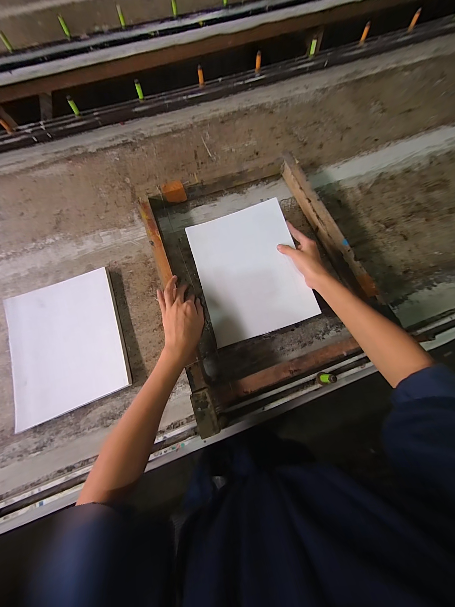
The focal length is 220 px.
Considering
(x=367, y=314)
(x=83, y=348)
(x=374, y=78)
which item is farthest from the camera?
(x=374, y=78)

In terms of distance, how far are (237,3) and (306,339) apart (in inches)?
48.86

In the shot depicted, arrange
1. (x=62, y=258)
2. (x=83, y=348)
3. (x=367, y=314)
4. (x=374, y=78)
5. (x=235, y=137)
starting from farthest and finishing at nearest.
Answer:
(x=374, y=78) → (x=235, y=137) → (x=62, y=258) → (x=83, y=348) → (x=367, y=314)

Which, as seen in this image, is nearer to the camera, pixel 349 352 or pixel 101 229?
pixel 349 352

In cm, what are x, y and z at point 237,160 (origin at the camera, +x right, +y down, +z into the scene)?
(2.8, -40.4, 61.1)

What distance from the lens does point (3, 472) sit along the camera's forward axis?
374mm

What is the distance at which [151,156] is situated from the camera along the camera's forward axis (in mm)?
617

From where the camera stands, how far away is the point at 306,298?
0.432m

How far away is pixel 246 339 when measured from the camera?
0.431 meters

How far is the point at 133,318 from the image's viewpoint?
0.463m

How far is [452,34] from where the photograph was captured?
2.455 ft

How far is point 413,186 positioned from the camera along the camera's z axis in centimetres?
56.6

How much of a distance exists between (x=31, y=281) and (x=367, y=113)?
3.401ft

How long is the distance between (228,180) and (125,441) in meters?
0.569

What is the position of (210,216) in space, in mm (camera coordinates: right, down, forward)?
(-43, -218, 545)

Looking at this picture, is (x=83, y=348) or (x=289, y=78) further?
(x=289, y=78)

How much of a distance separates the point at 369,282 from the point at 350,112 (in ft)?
1.950

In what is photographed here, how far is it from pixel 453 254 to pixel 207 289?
576 mm

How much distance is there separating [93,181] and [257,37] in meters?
0.976

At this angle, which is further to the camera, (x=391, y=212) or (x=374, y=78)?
(x=374, y=78)

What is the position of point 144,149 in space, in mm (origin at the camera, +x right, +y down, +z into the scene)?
(-240, -446, 627)

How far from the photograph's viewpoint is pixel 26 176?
597mm

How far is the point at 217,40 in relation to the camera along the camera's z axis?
2.821 feet
